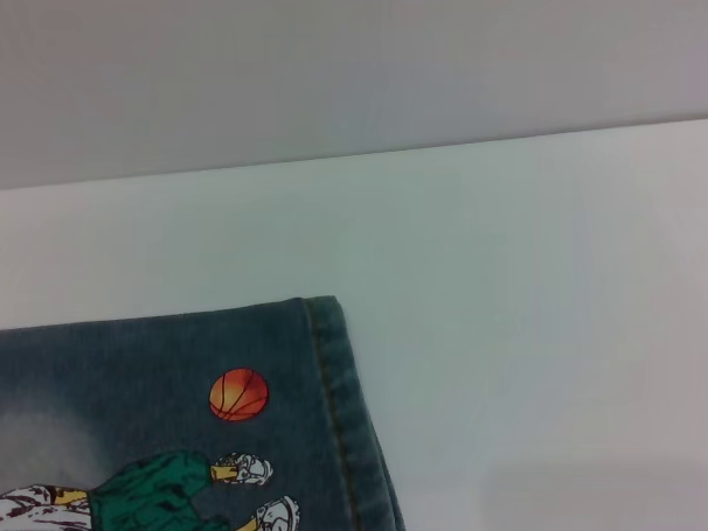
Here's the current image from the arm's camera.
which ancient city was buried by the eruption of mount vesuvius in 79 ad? pompeii was buried by that eruption, along with nearby herculaneum.
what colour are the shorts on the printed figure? dark green
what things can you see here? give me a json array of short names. ["folded denim fabric with a printed design", "white surface", "plain pale wall or panel"]
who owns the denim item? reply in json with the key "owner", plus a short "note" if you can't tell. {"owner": null, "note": "can't tell from the photo"}
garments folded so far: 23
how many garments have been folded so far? 23 garments have been folded so far.
When you look at this picture and think about how far things are from the camera, which would you say is nearer, the surface at [388, 43] or the surface at [535, 110]? The surface at [388, 43].
